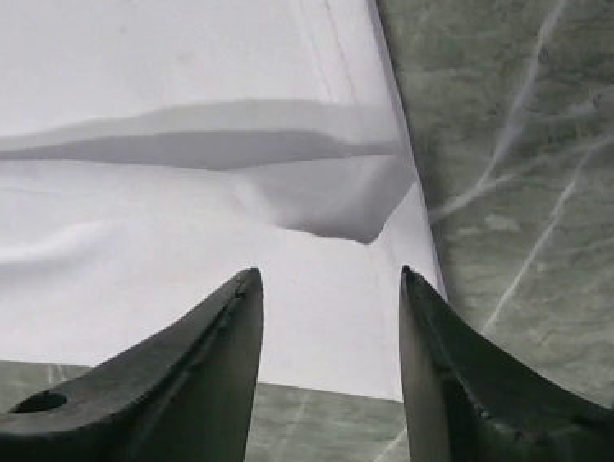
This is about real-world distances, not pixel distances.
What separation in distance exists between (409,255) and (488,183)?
34 mm

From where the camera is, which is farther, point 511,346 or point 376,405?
point 376,405

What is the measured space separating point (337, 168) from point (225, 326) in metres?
0.07

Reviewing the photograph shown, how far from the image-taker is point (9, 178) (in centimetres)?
22.6

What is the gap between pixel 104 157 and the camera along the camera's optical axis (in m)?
0.20

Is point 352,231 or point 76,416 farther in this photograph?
point 352,231

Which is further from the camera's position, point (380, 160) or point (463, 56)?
point (380, 160)

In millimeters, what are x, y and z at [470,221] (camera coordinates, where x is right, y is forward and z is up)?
(45, 173, 3)

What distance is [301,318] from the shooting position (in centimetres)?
22.7

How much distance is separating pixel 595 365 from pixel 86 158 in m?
0.17

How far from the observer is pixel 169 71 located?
0.562ft

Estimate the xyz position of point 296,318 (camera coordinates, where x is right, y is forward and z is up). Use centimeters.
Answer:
(-0.3, 22.8, -3.0)

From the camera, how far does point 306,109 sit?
0.539 ft

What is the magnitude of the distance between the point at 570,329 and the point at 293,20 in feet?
0.40

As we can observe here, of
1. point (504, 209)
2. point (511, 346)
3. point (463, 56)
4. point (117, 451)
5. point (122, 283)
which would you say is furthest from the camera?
point (122, 283)

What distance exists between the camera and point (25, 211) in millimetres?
235

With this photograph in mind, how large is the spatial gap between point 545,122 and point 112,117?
0.395 ft

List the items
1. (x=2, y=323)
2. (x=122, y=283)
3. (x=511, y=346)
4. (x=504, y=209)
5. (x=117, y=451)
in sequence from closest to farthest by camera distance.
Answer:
(x=117, y=451)
(x=504, y=209)
(x=511, y=346)
(x=122, y=283)
(x=2, y=323)

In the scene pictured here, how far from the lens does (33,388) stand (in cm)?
34.2

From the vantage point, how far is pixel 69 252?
0.24 meters

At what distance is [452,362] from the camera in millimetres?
90

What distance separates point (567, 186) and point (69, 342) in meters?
0.23

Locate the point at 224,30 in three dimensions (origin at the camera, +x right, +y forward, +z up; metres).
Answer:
(-0.020, 0.157, 0.049)
